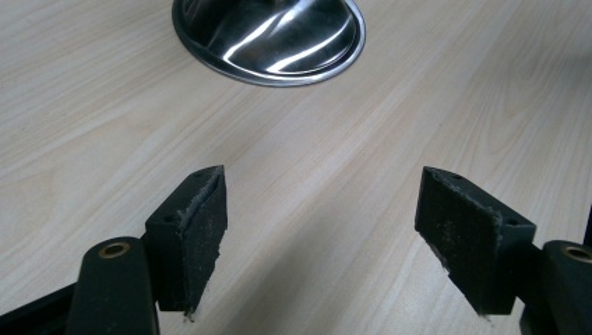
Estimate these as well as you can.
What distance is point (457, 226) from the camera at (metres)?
Roughly 0.081 m from the viewpoint.
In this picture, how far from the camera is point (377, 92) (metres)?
Maybe 0.218 m.
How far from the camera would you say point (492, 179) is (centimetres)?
19.6 cm or so.
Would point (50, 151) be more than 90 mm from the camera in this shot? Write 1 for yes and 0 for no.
1
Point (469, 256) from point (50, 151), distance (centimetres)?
Roughly 19.6 cm.
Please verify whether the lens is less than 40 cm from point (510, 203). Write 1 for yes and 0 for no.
1
